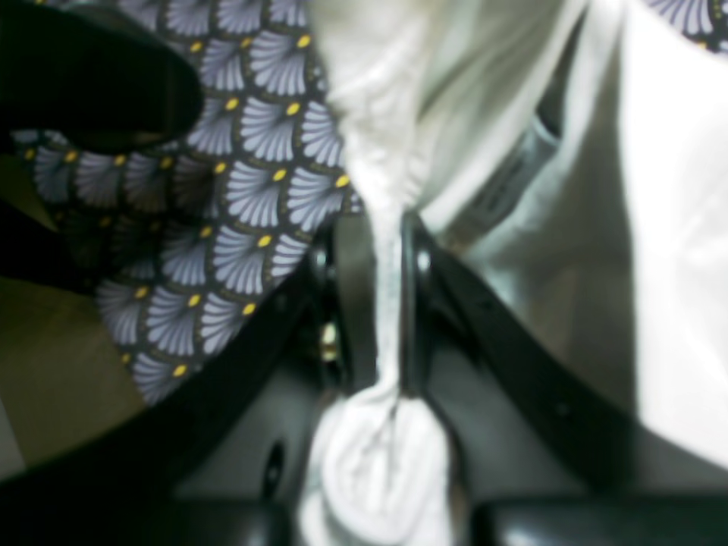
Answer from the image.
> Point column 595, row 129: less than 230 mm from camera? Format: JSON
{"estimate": true}
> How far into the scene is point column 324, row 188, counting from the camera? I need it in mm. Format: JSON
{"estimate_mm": 160}
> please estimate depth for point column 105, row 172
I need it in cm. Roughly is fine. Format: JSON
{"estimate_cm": 19}
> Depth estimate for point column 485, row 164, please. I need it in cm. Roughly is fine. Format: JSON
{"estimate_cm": 13}
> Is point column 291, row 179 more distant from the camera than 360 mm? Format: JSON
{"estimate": false}
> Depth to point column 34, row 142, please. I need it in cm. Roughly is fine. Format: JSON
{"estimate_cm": 20}
